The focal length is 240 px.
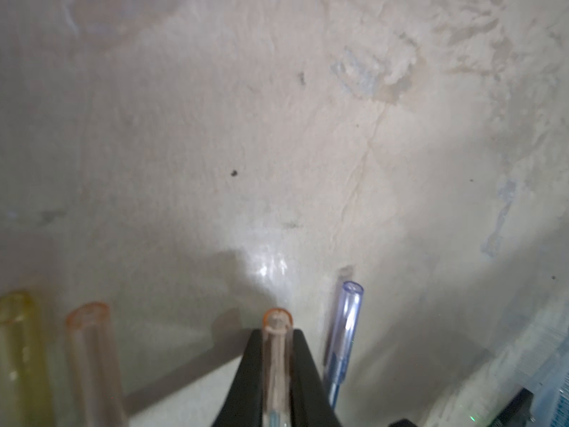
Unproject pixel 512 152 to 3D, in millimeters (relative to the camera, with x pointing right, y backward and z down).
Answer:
(158, -167, -40)

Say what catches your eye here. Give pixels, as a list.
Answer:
- orange-tinted clear protective cover [277,355]

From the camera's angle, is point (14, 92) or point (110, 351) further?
point (110, 351)

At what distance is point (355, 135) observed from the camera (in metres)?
0.097

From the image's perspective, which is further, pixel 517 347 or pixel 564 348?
pixel 564 348

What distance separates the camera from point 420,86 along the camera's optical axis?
0.358 ft

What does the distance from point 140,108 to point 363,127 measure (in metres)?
0.080

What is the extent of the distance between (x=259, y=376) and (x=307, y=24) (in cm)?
10.3

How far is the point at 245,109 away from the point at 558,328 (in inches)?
19.31

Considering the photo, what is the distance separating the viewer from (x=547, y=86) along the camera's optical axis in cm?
16.9

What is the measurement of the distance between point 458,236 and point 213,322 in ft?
0.509

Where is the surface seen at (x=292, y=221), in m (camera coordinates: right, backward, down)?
(0.003, -0.091, 0.003)

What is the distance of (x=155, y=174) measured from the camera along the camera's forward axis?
0.067m

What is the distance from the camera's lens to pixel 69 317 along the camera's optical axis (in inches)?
2.52

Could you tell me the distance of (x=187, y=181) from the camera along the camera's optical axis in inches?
2.81

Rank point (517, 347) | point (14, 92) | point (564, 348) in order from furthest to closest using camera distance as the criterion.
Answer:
point (564, 348) → point (517, 347) → point (14, 92)

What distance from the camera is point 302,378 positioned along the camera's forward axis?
7.1 centimetres

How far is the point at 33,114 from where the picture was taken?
53 mm
